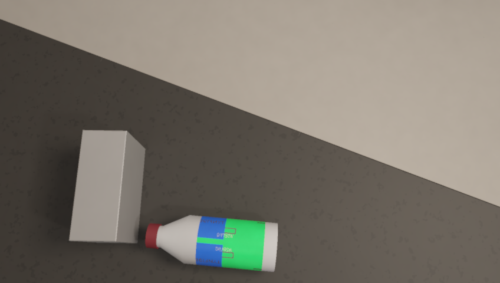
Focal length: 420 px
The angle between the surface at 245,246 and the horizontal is 5°.
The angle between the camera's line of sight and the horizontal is 75°.
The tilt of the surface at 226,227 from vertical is 55°.
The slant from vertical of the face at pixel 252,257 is 59°.
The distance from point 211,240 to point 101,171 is 15 cm.
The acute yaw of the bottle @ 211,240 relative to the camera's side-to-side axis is 5°.
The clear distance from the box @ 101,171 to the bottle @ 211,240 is 2 cm.
